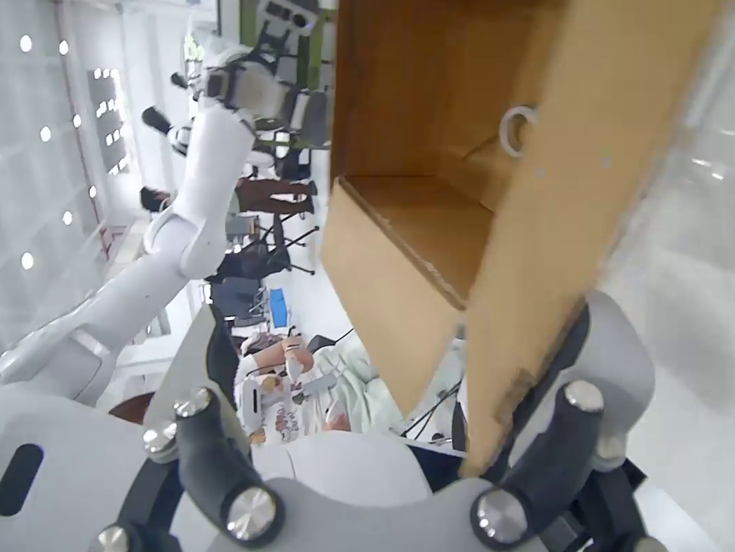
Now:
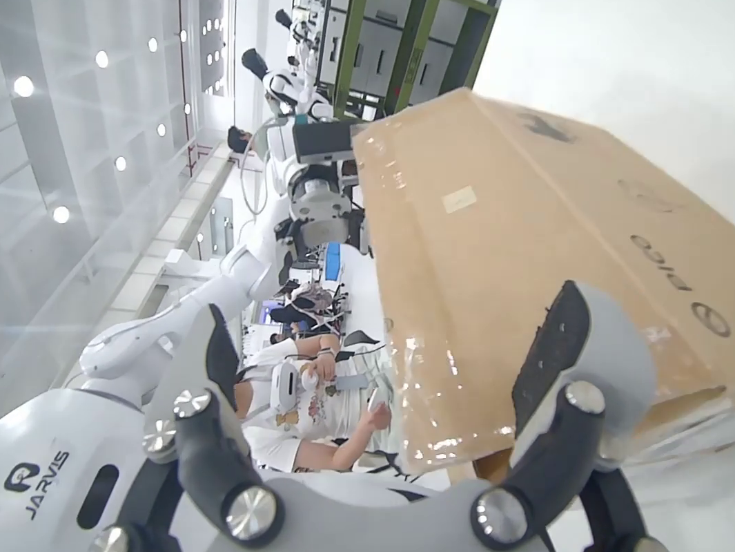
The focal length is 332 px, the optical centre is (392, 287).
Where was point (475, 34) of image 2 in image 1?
hidden
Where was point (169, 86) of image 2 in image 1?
[69, 172]
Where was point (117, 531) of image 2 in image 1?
on the gripper
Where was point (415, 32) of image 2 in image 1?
[308, 58]
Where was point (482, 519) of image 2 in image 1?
on the gripper
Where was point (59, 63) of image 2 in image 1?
out of view
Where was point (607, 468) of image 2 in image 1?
on the gripper
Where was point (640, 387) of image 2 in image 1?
on the gripper
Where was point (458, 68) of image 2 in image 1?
hidden
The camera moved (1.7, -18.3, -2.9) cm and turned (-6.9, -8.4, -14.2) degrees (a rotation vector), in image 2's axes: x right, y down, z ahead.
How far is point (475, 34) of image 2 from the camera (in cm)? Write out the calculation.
Same point in image 1: hidden, so can't triangulate
Estimated depth: about 161.9 cm
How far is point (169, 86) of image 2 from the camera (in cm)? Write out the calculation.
Same point in image 1: (69, 172)
Lens distortion: too large to triangulate
Estimated depth: about 533.6 cm
